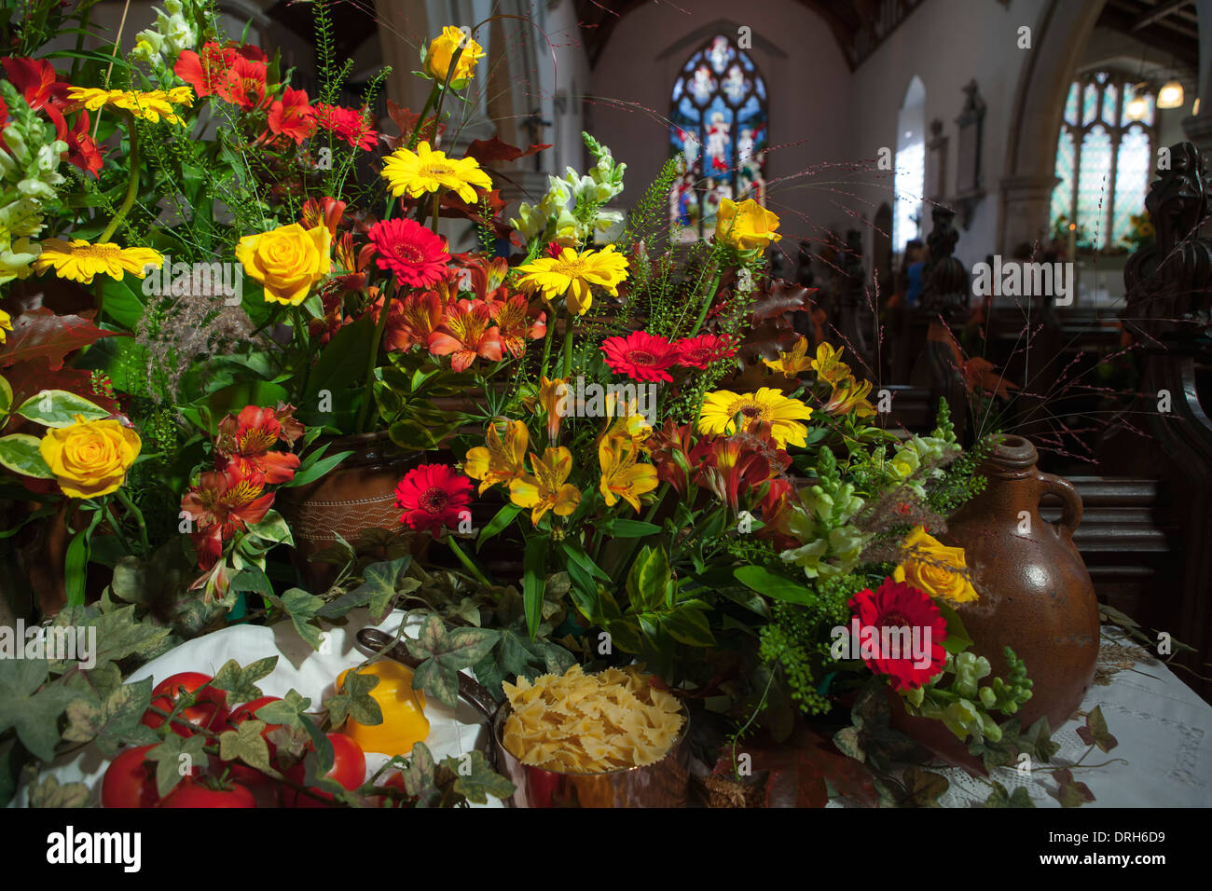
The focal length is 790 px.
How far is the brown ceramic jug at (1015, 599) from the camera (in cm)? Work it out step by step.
Edge pixels: (1008, 434), (1052, 729)
True size ≈ 25.4 cm
Size in the image = sqrt((1052 - 1008)^2 + (729 - 434)^2) = 298 px
Depth = focal length * true size / size in the image = 790 * 25.4 / 298 = 67.3 cm
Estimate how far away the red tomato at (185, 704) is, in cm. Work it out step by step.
Edge pixels: (144, 714), (228, 714)
True size ≈ 6.3 cm
Size in the image = 228 - 144 = 84 px
Depth = focal length * true size / size in the image = 790 * 6.3 / 84 = 59.2 cm
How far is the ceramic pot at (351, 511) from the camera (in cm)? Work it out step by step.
Edge pixels: (291, 555), (422, 458)
True size ≈ 15.4 cm
Size in the image = sqrt((422 - 291)^2 + (555 - 458)^2) = 163 px
Depth = focal length * true size / size in the image = 790 * 15.4 / 163 = 74.6 cm
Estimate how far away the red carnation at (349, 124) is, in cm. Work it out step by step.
Edge pixels: (313, 114), (377, 133)
True size ≈ 6.5 cm
Size in the image = sqrt((377 - 313)^2 + (133 - 114)^2) = 67 px
Depth = focal length * true size / size in the image = 790 * 6.5 / 67 = 76.6 cm
